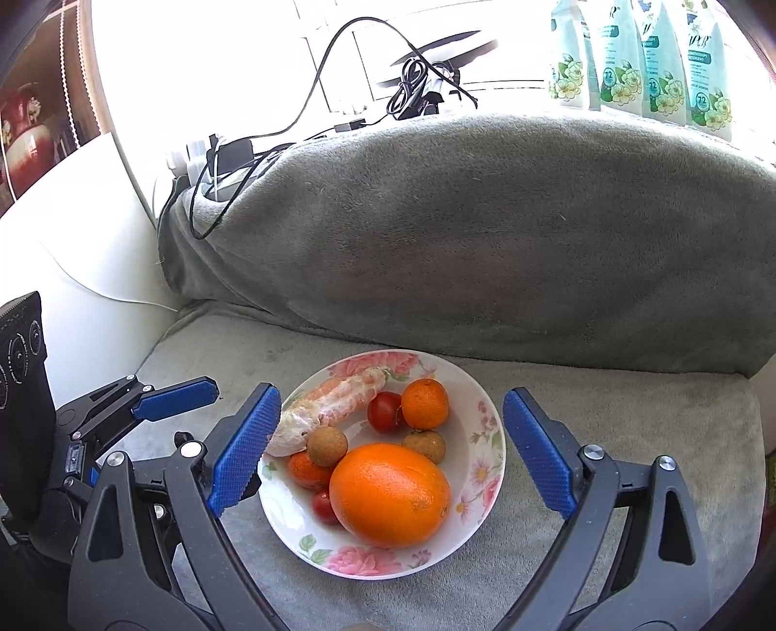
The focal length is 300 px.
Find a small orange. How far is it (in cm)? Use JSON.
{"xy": [424, 399], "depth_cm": 19.2}
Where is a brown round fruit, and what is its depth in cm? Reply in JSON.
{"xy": [327, 443], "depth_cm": 16.6}
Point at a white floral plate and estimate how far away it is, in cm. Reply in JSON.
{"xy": [473, 465], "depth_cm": 17.0}
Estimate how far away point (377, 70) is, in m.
0.781
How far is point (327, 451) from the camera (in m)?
0.164
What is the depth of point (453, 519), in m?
0.144
